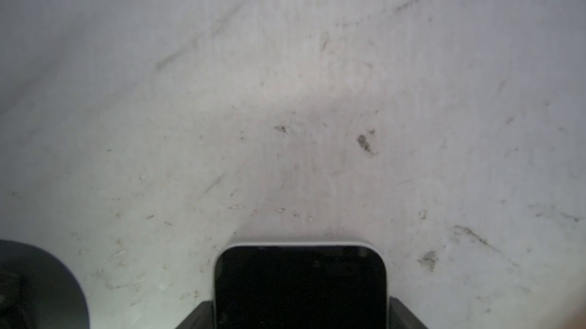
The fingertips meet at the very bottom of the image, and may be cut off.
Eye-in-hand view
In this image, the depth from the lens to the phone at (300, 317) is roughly 3 inches.
